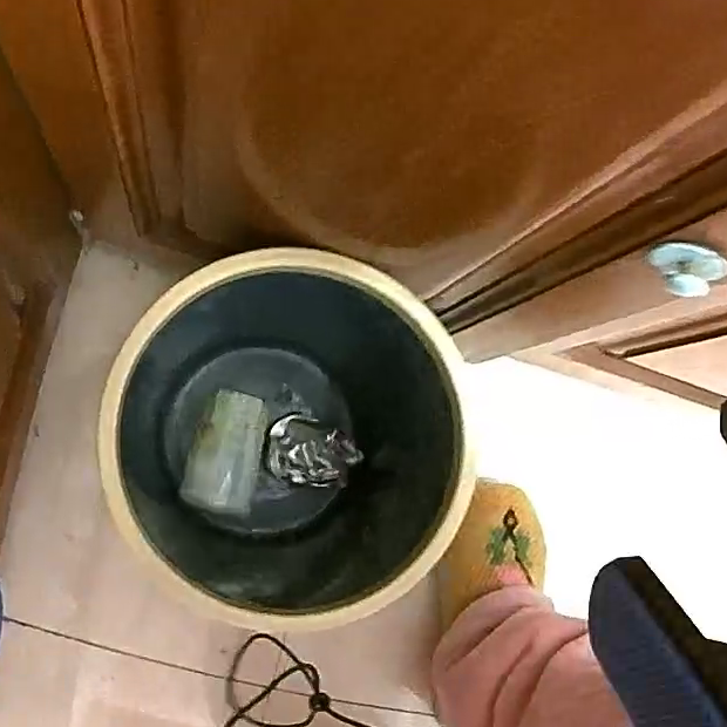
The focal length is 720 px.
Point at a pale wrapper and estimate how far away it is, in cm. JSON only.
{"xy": [225, 452], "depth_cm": 60.8}
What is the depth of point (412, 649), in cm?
66.0
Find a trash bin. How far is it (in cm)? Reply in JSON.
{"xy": [172, 563], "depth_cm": 44.0}
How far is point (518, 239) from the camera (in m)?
0.367
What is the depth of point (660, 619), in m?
0.086
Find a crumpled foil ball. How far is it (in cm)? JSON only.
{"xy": [313, 452], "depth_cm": 62.8}
